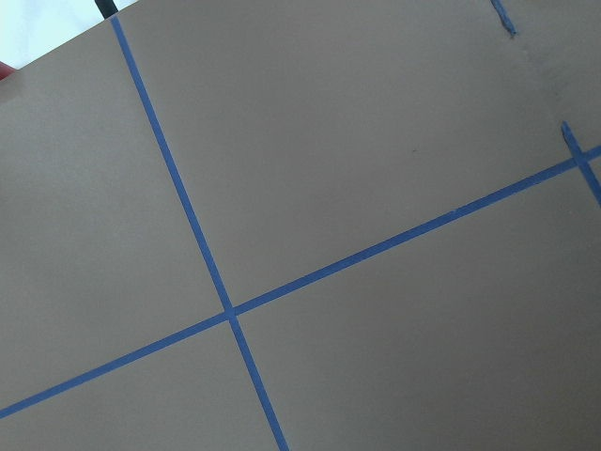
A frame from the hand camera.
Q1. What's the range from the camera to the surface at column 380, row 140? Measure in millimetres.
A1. 478

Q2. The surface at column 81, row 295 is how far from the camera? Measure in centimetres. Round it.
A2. 53

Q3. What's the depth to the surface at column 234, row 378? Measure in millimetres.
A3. 490

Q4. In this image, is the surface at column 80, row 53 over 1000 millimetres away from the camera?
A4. No

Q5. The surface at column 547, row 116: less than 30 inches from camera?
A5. Yes

